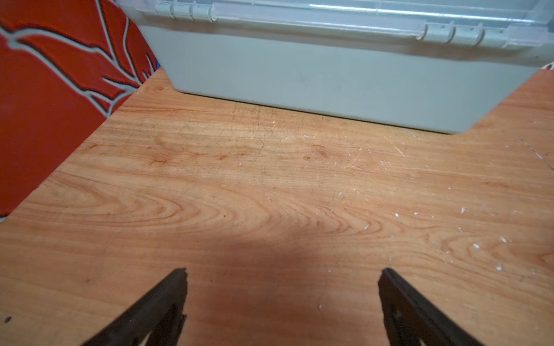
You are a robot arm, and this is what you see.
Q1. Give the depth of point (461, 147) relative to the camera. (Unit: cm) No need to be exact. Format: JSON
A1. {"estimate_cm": 23}

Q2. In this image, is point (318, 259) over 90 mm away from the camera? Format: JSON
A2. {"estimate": true}

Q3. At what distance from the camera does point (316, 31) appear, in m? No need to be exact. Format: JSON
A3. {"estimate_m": 0.17}

